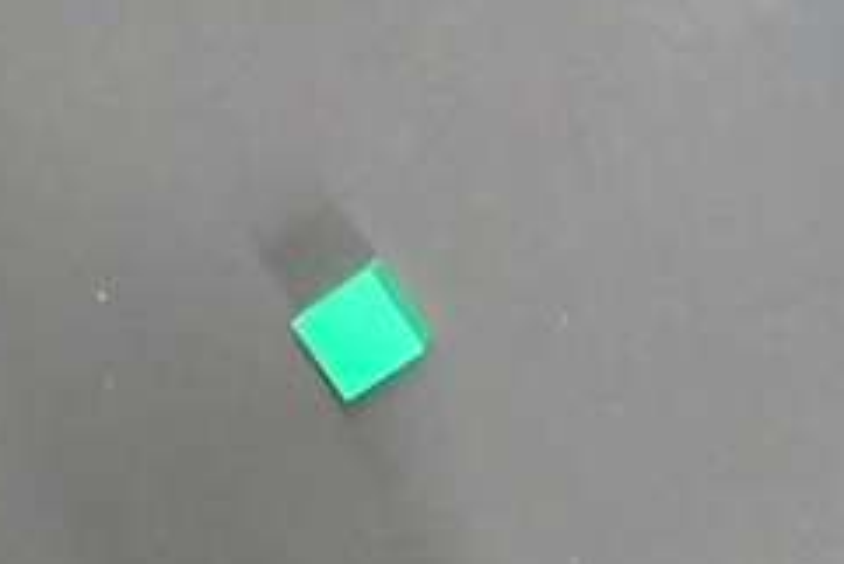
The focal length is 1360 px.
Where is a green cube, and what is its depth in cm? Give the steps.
Pixel: (362, 331)
Opposite edges: (315, 362), (408, 300)
Span in the image = √((408 − 315)² + (362 − 300)²) = 112 px
True span ≈ 4.2 cm
Distance = focal length × true span / span in the image = 1360 × 4.2 / 112 = 51.0 cm
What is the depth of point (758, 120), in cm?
49.0
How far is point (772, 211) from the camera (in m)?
0.50
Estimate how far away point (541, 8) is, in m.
0.49
